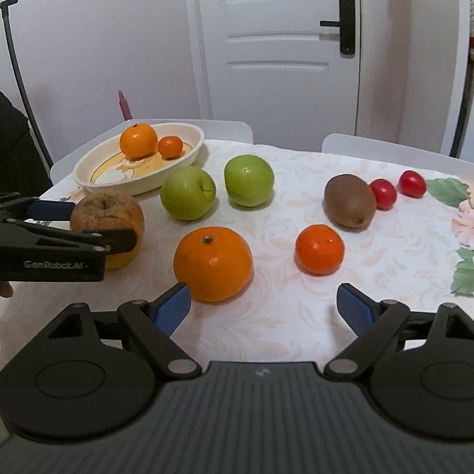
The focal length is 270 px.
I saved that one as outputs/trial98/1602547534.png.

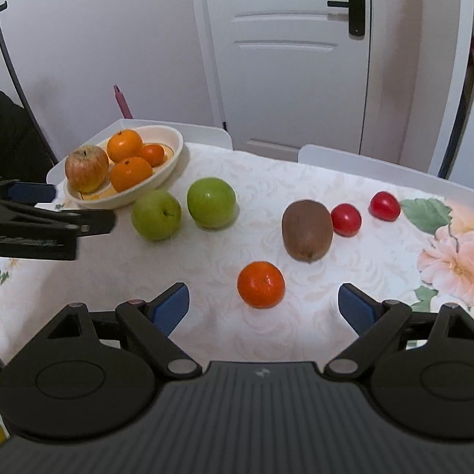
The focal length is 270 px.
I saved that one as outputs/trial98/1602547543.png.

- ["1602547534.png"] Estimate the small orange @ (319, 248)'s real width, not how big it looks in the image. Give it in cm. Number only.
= 3.9
